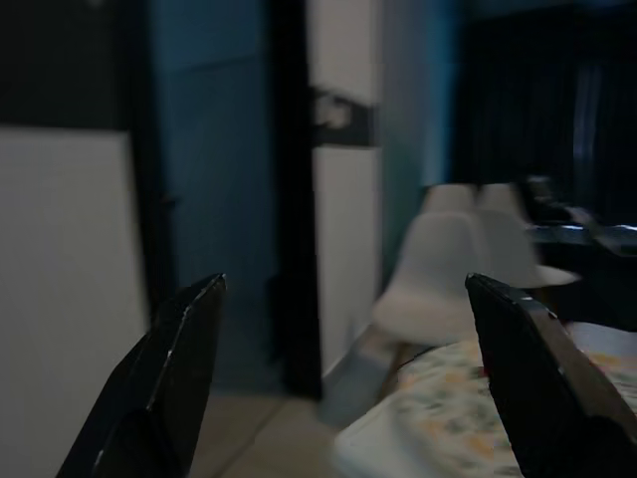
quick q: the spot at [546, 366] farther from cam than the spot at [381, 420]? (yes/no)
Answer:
No.
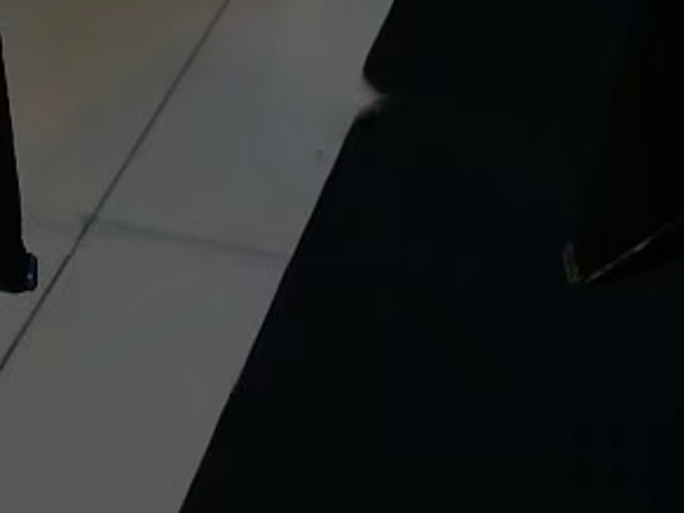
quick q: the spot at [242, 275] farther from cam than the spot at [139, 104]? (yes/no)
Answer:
No.
